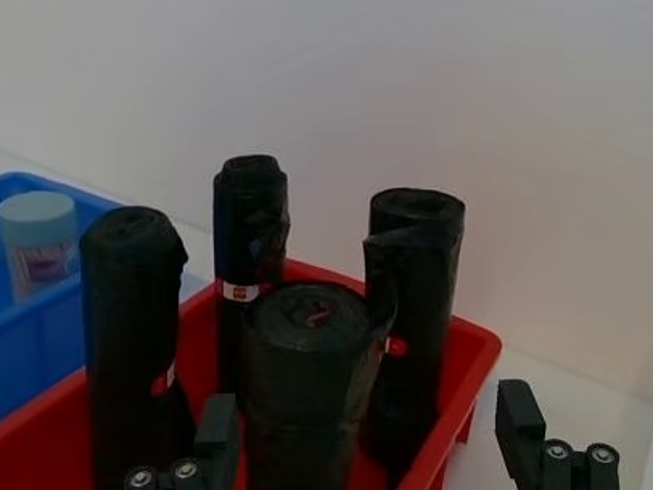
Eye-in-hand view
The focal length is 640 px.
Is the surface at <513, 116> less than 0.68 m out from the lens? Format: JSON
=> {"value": true}
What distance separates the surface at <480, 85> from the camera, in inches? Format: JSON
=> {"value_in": 16.6}
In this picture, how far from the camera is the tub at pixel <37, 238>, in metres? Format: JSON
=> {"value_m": 0.440}
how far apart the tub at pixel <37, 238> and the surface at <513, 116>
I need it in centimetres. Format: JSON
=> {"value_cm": 33.4}
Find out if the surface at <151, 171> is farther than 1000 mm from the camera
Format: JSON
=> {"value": false}
